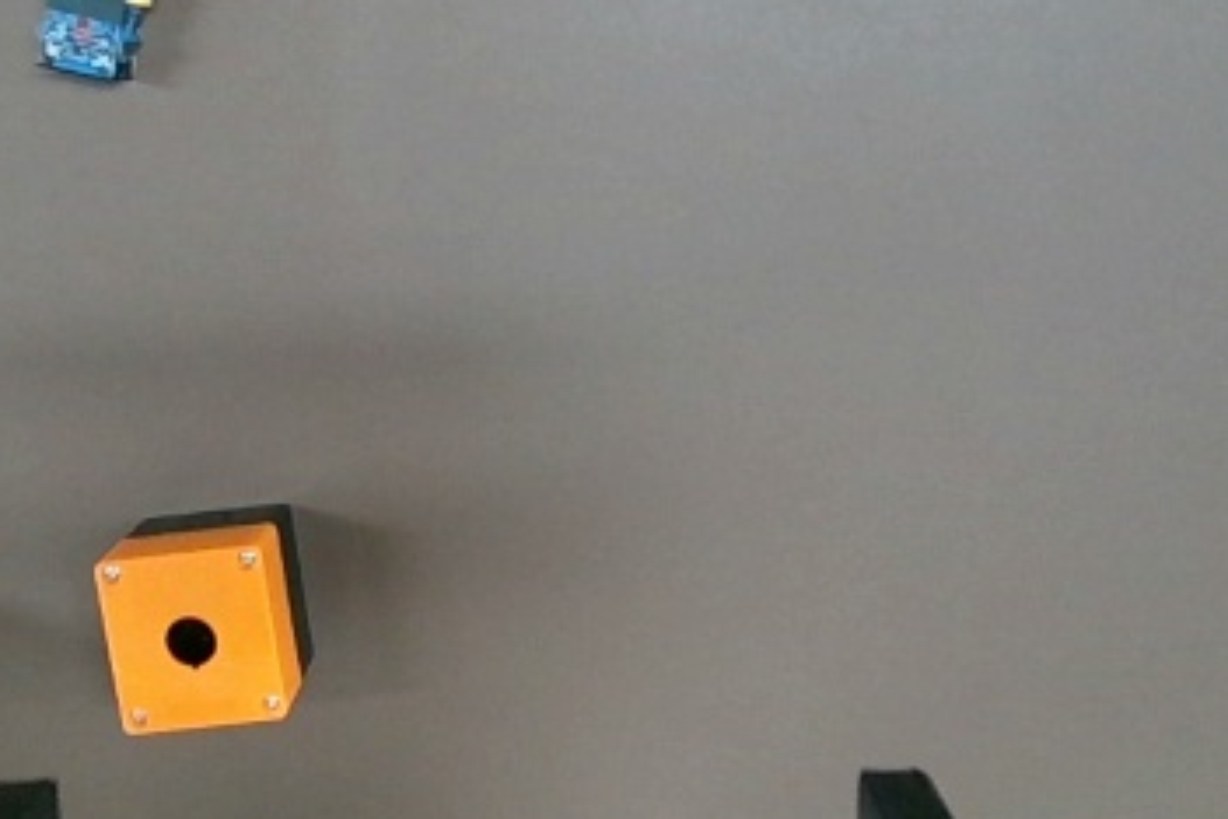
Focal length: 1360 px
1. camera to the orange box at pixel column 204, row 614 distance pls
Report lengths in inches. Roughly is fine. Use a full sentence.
The camera is separated from the orange box at pixel column 204, row 614 by 22 inches.
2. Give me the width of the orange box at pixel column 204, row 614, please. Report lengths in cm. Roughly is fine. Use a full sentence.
A gripper closing on the orange box at pixel column 204, row 614 needs an opening of about 8 centimetres.
